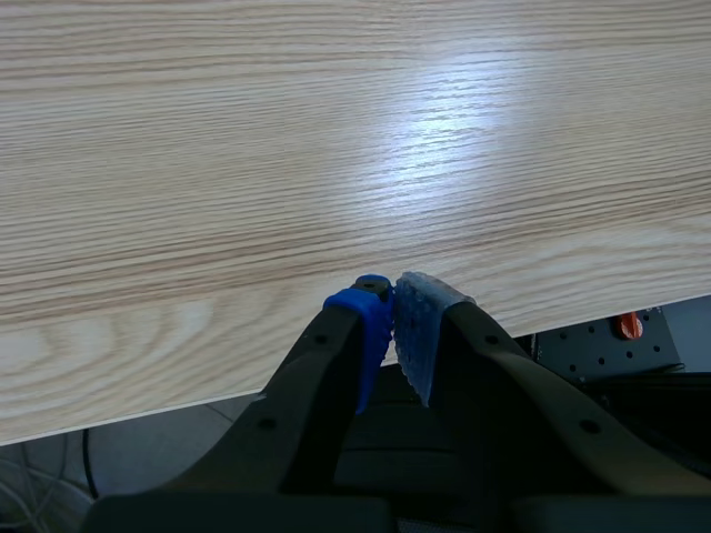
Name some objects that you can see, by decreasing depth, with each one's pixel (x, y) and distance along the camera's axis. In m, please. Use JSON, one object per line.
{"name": "orange knob", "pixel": [628, 325], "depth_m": 0.397}
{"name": "black perforated metal plate", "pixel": [589, 351], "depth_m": 0.394}

